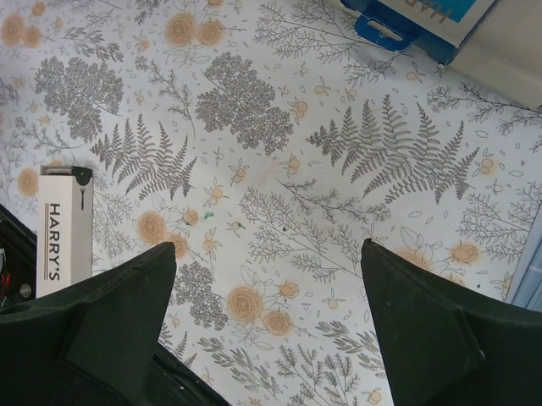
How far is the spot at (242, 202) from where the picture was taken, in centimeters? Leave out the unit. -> 36.8
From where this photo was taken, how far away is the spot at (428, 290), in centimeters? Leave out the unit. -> 8.9
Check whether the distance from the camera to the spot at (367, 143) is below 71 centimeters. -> Yes
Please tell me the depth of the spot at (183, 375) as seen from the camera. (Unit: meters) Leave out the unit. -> 0.398
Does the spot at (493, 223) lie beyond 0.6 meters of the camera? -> No
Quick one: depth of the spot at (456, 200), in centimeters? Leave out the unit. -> 30.4
